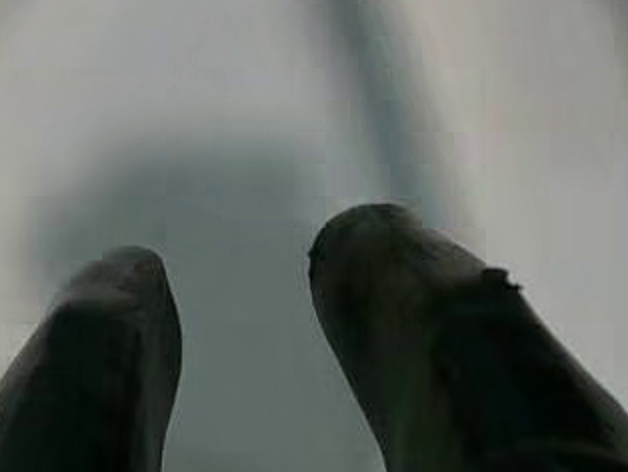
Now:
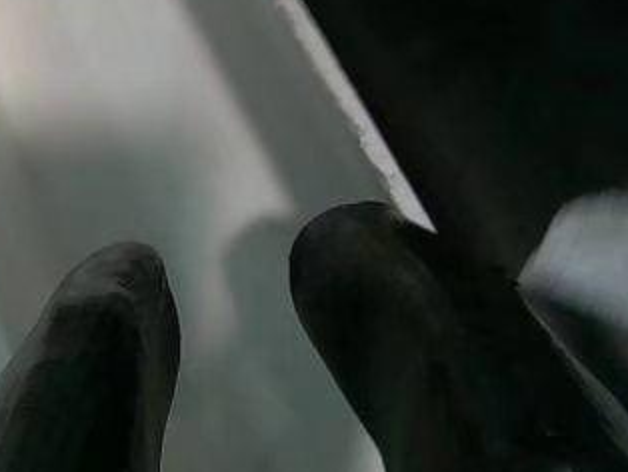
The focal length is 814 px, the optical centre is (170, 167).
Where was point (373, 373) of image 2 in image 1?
on the gripper
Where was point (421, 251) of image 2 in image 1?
on the gripper
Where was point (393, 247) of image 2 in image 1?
on the gripper
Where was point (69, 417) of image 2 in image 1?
on the gripper
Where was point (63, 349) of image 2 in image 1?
on the gripper
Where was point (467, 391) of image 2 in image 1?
on the gripper
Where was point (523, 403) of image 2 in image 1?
on the gripper
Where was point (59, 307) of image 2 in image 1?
on the gripper
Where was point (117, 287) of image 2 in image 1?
on the gripper
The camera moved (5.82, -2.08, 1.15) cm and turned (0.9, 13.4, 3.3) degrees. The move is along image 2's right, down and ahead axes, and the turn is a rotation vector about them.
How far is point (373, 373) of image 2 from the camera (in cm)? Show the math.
In image 1: it moves with the camera, so can't triangulate
Estimated depth ≈ 8.0 cm
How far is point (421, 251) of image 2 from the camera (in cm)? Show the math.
In image 1: it moves with the camera, so can't triangulate
Estimated depth ≈ 8.1 cm
